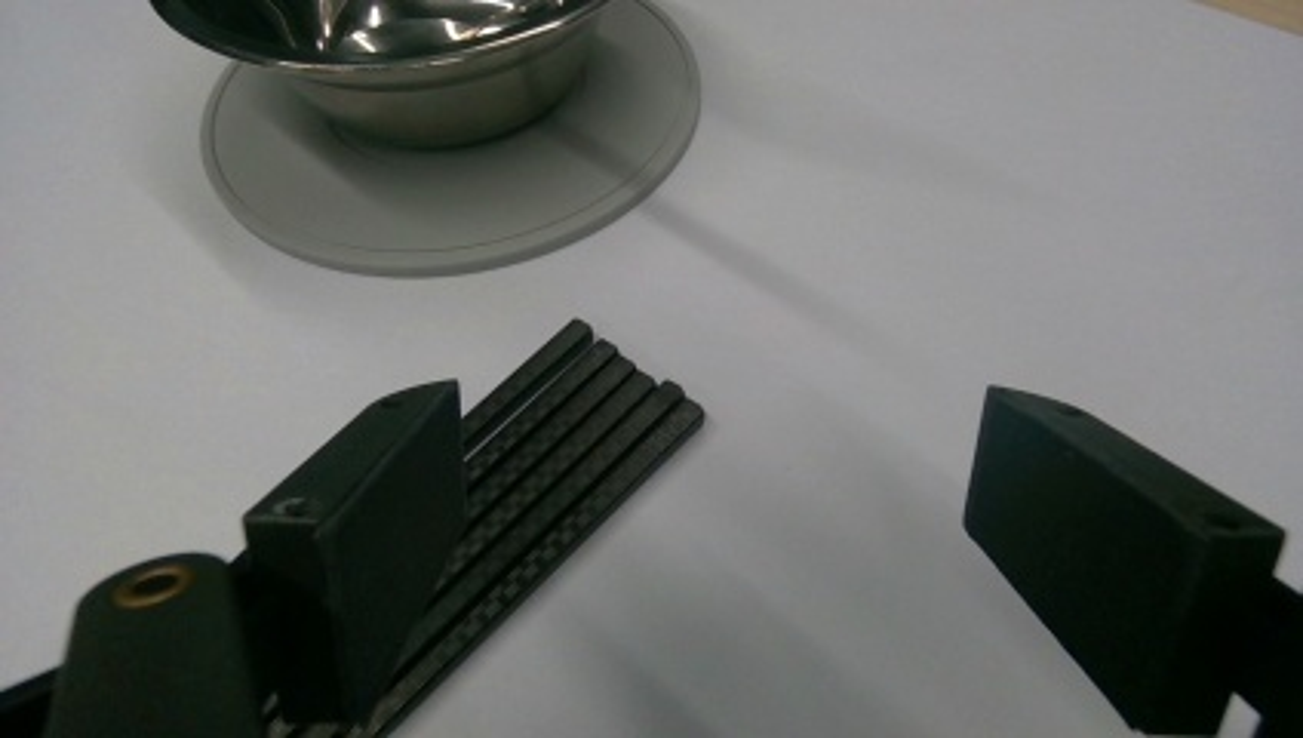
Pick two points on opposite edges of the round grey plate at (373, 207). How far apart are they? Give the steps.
Physical size ≈ 14.7 cm
Edges: (219, 190), (698, 110)
Apparent size = √((698 - 219)² + (190 - 110)²) = 486 px
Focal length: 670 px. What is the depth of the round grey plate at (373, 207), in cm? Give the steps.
Distance = focal length · physical size / apparent size = 670 · 14.7 / 486 = 20.3 cm
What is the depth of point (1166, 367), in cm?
16.7
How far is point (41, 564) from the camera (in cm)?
14.0
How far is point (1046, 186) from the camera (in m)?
0.202
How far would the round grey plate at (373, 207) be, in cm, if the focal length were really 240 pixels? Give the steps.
Distance = focal length · physical size / apparent size = 240 · 14.7 / 486 = 7.3 cm
